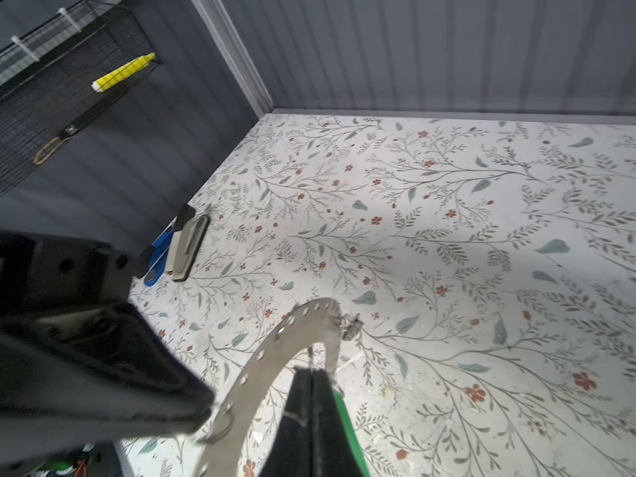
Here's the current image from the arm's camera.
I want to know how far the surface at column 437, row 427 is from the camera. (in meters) 0.273 meters.
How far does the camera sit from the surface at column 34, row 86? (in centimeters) 46.4 centimeters.
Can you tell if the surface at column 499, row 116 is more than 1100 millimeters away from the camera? No.
